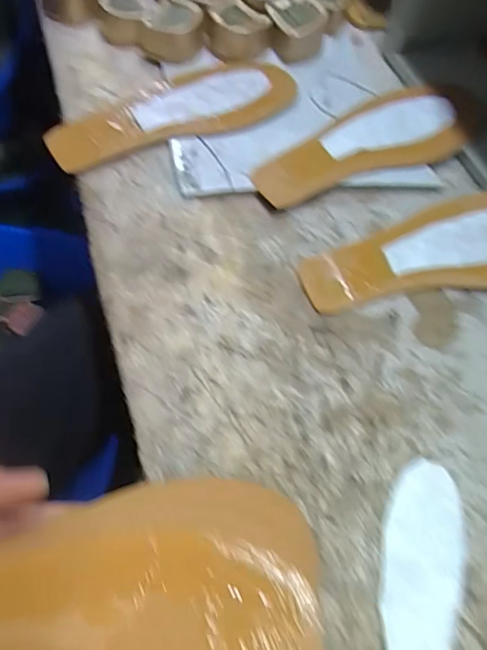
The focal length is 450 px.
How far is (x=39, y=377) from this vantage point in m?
0.39

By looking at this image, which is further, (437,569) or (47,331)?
(47,331)

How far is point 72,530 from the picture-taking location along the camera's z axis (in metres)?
0.23

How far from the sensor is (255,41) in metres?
0.39

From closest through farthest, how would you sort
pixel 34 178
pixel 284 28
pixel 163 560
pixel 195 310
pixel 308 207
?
1. pixel 163 560
2. pixel 195 310
3. pixel 308 207
4. pixel 284 28
5. pixel 34 178

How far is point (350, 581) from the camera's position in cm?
23.7

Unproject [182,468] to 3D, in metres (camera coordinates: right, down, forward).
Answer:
(-0.036, 0.083, 0.259)

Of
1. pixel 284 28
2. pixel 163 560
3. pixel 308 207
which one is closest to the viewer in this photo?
pixel 163 560

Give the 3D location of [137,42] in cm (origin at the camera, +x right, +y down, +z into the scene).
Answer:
(-9.8, -26.1, 41.3)

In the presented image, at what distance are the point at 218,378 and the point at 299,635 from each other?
0.14 m

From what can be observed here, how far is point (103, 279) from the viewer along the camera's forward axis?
0.31 meters

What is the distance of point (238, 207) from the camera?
0.34m

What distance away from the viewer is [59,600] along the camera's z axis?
0.21 metres

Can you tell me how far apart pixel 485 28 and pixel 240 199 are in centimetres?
28.6

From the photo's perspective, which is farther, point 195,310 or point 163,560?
point 195,310

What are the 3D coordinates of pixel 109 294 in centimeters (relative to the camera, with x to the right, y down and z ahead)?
(-9.2, -2.1, 30.6)

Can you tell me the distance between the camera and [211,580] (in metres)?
0.22

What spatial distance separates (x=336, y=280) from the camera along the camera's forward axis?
310 mm

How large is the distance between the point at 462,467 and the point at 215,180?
260 millimetres

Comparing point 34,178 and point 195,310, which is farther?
point 34,178

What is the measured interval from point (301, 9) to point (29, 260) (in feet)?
2.54

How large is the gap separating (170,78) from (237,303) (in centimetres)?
22.1

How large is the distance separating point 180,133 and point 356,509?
305 mm
